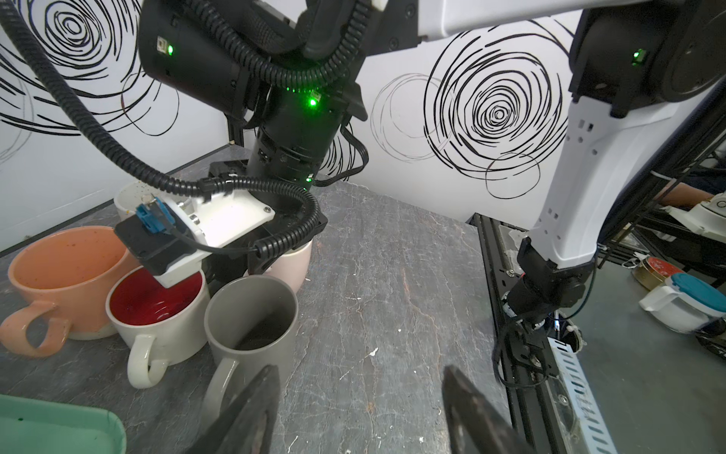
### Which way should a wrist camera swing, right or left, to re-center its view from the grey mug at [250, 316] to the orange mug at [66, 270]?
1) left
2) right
1

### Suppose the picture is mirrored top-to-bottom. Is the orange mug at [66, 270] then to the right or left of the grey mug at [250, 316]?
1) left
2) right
1

